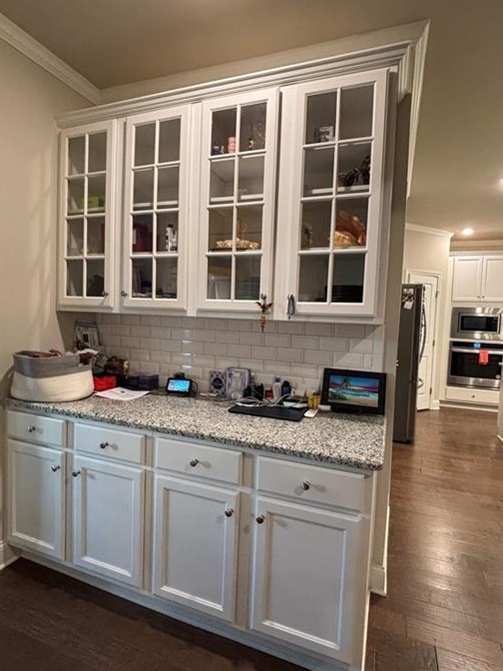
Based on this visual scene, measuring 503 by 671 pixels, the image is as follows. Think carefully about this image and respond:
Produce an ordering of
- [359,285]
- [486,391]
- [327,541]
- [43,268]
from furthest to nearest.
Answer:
[486,391] → [43,268] → [359,285] → [327,541]

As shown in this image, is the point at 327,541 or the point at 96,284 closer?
the point at 327,541

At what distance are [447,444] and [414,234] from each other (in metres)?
2.97

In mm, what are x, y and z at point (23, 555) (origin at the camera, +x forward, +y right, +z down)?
(2108, -1294, 1250)

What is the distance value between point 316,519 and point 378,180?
4.66 ft

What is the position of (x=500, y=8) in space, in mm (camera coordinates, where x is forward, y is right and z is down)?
(1623, 1103, -1447)

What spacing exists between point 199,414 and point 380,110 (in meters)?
1.58

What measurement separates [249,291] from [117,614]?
1665 mm

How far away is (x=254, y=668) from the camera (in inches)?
58.4

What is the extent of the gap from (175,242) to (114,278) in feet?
1.39

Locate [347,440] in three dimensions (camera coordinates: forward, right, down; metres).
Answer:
(1.49, 0.39, 0.43)

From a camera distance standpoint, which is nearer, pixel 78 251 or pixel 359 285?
pixel 359 285

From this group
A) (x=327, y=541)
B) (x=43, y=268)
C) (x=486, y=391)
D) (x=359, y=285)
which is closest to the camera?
(x=327, y=541)

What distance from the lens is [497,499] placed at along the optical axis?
9.64 feet

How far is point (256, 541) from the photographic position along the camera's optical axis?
147 cm

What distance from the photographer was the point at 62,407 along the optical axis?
1.83 meters

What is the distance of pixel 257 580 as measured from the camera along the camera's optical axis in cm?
148

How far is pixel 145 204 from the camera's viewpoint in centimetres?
206

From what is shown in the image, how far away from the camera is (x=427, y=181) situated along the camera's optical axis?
3741 mm

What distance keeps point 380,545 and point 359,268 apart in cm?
145

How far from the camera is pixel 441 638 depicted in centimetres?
164

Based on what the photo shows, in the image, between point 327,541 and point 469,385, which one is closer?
point 327,541

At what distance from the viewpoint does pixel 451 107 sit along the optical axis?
2.44 metres
